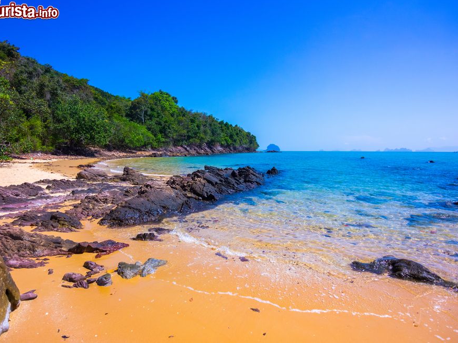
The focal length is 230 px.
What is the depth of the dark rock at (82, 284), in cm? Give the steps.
Opposite edges: (72, 285), (89, 285)
Actual size ~ 30.0 cm
Apparent size = 89 - 72 = 17 px
Distance = focal length * actual size / apparent size = 230 * 30.0 / 17 = 405.9 cm
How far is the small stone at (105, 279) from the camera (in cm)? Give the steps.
Opposite edges: (96, 280), (112, 280)
Actual size ~ 31.0 cm
Apparent size = 112 - 96 = 16 px
Distance = focal length * actual size / apparent size = 230 * 31.0 / 16 = 445.6 cm
